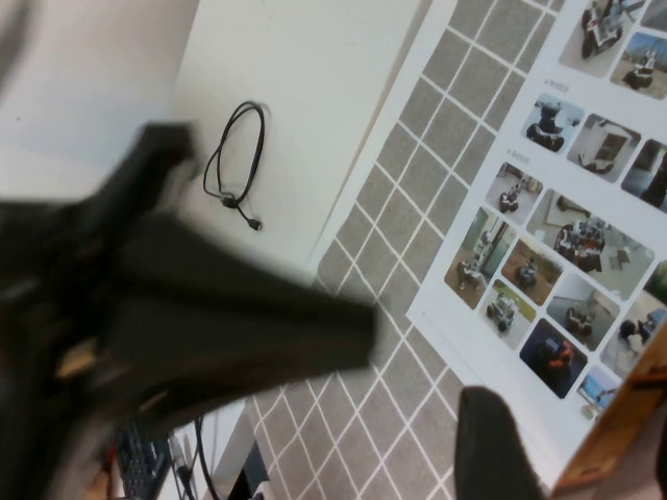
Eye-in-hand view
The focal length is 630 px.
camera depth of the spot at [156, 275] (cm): 17.2
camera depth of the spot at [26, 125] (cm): 116.9
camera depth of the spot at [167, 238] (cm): 18.0
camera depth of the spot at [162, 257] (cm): 17.5
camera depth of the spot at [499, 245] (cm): 40.5
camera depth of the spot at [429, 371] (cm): 44.3
